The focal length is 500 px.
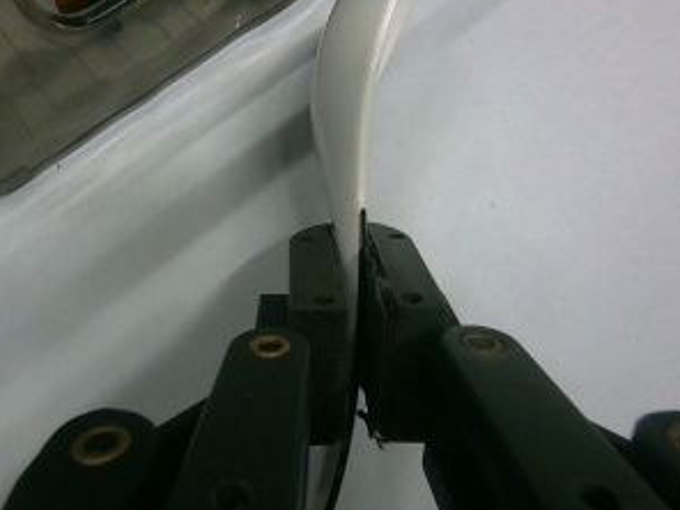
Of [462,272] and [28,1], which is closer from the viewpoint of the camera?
[28,1]

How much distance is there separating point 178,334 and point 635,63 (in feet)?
0.459

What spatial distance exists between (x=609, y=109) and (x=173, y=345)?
12.6cm

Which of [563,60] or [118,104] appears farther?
[563,60]

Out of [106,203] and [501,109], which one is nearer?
[106,203]

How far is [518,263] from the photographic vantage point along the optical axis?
12.1cm

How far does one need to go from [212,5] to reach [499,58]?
0.251 feet

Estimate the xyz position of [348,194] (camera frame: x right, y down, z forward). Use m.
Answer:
(0.001, -0.010, 0.085)

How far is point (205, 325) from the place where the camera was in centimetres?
10.6

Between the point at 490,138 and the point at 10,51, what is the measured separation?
0.106 metres

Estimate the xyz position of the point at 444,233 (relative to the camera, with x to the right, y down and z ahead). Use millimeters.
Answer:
(24, -5, 120)

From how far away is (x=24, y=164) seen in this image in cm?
10.3

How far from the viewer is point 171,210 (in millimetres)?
112

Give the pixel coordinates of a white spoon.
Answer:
(352, 113)

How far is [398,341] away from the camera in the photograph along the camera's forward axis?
7.2 centimetres

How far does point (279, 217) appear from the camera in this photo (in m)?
0.116

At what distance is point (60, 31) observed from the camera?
0.085 metres

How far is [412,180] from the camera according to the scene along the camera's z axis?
0.123 metres
